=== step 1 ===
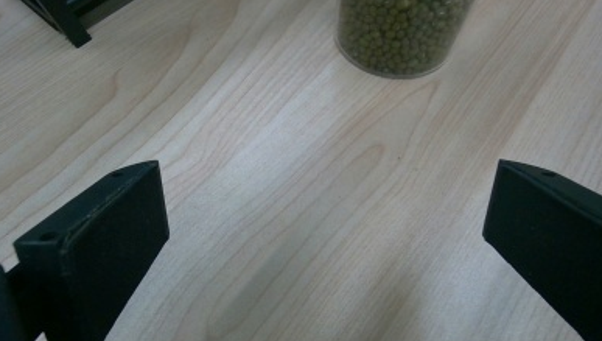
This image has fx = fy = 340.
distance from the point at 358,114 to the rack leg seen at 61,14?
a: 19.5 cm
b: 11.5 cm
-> b
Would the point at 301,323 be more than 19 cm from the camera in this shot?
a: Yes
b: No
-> b
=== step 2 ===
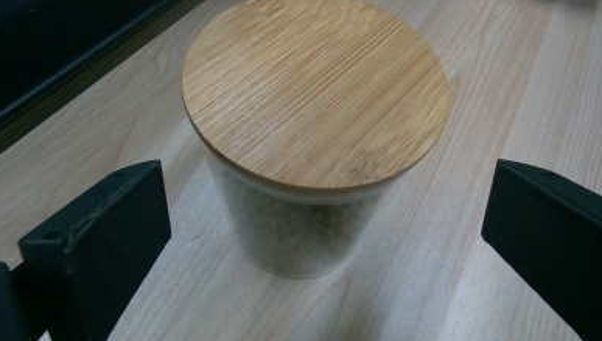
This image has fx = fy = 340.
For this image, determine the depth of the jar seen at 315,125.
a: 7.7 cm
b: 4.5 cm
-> a
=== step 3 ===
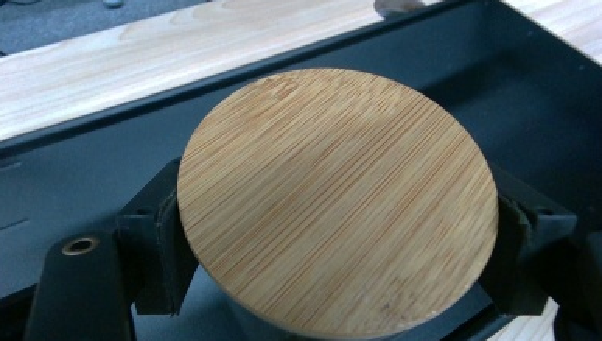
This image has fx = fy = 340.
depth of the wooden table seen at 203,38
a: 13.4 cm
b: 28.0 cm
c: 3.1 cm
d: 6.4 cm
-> b
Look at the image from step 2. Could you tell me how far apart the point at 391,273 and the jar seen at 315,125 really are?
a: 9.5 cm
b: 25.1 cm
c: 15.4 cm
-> a
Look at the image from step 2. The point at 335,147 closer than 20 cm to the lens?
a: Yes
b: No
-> a
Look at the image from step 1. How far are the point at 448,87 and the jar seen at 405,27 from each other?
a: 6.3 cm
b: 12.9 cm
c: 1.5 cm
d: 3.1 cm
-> d
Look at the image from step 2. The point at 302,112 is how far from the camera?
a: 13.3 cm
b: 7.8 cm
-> b
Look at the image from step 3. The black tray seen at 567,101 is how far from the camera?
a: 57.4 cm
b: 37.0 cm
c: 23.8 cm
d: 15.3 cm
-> c
